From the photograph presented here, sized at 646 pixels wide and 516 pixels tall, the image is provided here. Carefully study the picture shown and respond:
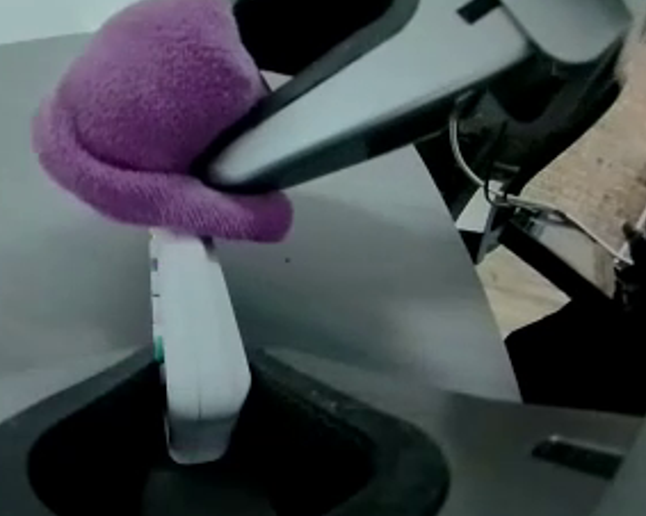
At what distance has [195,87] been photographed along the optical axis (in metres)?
0.069

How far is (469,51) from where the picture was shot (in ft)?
0.253

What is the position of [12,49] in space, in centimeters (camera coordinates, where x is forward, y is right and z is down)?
(38.3, -55.6, -38.3)

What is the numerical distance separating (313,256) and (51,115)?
14.8cm

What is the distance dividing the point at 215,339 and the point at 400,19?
0.095m

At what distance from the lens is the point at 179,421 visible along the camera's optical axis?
7.6 centimetres

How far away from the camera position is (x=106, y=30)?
0.201 feet

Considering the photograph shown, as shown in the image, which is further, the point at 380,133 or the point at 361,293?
the point at 361,293

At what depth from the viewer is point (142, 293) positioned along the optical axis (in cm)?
13.3

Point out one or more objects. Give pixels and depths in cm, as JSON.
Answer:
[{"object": "slim white plastic remote control", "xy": [195, 341], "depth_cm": 8.4}]

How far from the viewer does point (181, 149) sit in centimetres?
8.0

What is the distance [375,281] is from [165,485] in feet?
0.443

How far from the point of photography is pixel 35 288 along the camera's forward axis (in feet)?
0.361

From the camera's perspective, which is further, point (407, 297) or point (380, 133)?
point (407, 297)

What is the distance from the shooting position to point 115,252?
14.3 centimetres

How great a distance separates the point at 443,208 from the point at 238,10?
237 mm

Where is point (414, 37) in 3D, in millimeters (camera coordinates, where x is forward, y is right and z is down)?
(79, 26, -53)
